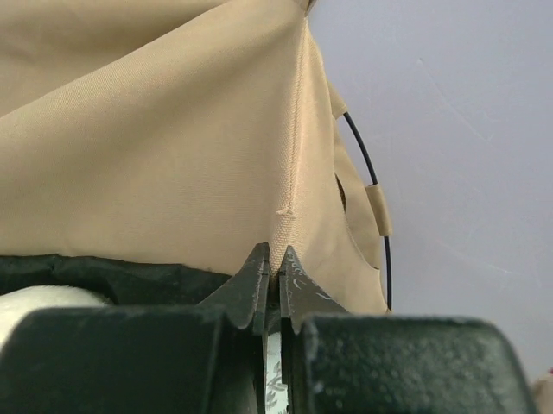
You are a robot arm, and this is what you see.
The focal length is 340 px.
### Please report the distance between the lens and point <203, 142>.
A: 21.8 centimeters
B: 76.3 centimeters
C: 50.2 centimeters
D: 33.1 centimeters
A

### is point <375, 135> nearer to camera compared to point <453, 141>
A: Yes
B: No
B

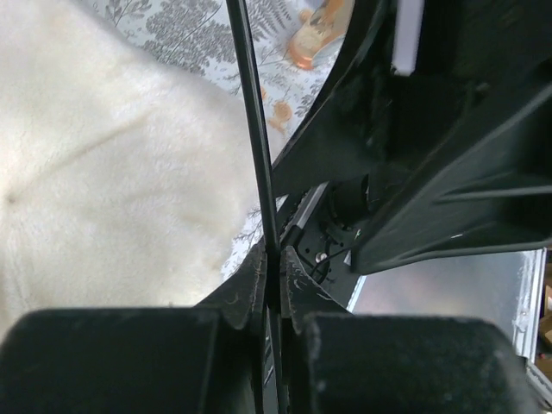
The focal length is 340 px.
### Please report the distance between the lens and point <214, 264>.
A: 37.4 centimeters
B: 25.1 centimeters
B

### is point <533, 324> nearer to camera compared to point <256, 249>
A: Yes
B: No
B

